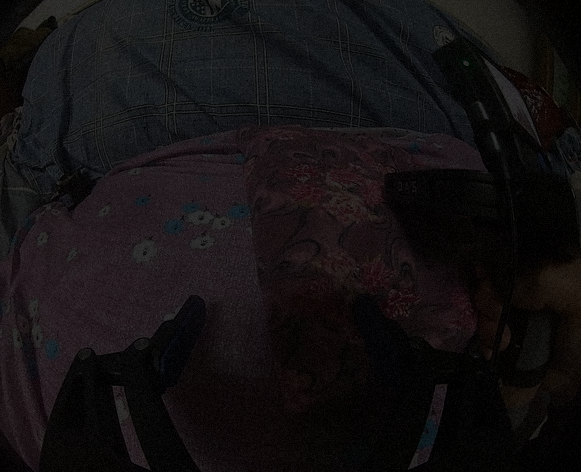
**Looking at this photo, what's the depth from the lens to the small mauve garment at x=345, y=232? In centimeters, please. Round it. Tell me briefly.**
12 cm.

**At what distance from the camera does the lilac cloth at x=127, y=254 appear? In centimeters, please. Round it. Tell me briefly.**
About 16 cm.

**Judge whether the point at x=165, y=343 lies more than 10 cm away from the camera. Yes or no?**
no

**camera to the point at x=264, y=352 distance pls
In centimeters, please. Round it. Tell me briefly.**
Roughly 11 cm.

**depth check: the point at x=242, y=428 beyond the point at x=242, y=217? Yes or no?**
no

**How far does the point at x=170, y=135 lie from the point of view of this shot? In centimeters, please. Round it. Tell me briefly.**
About 29 cm from the camera.

